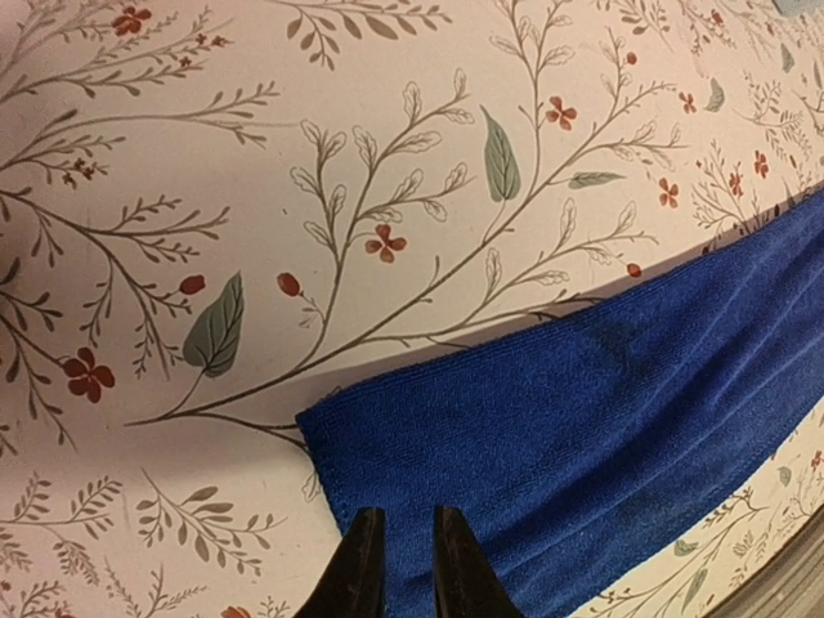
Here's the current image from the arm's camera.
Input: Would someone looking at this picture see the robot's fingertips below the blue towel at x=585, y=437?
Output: Yes.
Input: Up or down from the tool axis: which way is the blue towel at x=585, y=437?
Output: Move down.
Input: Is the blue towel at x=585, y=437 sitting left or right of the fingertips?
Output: Should be right.
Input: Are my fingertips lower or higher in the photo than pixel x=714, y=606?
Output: In the photo, the fingertips appear higher than pixel x=714, y=606.
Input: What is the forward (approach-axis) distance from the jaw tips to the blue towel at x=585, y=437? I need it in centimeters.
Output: I'd say 5.5 centimeters.
